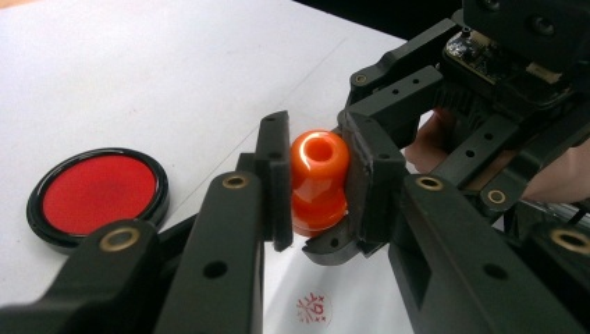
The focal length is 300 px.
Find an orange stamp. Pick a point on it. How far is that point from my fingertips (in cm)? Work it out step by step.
Where the fingertips would meet: at (308, 153), depth ≈ 10.8 cm
Orange stamp: at (317, 183), depth ≈ 9.5 cm
Forward = object depth - fingertip depth = 9.5 - 10.8 = -1.3 cm
Right of the fingertips ≈ 0.2 cm
Down from the fingertips ≈ 1.0 cm
Straight-line distance = √(forward² + right² + down²) = √((-1.3)² + 0.2² + 1.0²) = 1.7 cm
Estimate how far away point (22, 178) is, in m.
0.178
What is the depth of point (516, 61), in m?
0.114
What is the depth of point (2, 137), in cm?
19.6
